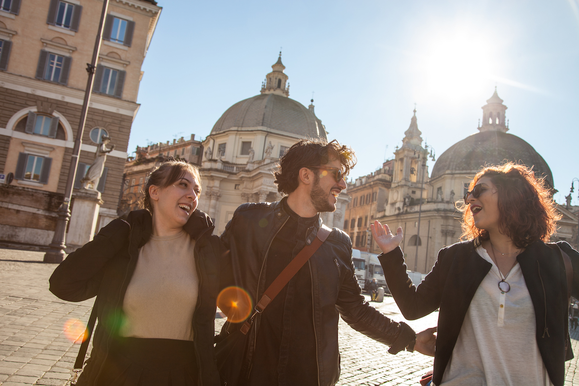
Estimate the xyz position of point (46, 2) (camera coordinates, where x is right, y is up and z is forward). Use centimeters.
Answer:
(-1571, 1229, 2716)

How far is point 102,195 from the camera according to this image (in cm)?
2748

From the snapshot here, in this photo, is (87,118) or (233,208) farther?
(233,208)

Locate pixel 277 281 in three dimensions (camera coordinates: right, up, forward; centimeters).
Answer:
(-8, -56, 267)

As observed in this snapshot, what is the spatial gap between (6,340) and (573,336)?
1864 centimetres

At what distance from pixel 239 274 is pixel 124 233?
780mm

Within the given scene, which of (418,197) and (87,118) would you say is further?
(418,197)

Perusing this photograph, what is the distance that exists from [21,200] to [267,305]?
19.5m

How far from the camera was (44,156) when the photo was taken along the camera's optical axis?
86.2ft

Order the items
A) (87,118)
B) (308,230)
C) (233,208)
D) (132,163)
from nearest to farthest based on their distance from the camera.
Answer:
(308,230)
(87,118)
(233,208)
(132,163)

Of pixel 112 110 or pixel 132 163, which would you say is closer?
pixel 112 110

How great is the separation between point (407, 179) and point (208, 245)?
5774 centimetres

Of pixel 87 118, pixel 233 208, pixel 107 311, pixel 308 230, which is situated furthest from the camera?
pixel 233 208

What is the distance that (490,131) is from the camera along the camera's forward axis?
53531mm

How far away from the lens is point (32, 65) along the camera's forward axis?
87.2 ft

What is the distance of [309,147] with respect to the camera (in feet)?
10.4

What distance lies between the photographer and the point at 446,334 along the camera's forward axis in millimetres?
2648

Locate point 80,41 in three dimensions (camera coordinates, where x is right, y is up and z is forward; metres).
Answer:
(-13.73, 9.98, 27.67)

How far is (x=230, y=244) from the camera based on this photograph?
2.95m

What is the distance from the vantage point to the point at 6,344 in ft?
16.6

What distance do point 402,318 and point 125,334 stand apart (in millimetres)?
13125

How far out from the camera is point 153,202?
2953 millimetres

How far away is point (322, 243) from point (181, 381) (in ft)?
4.01
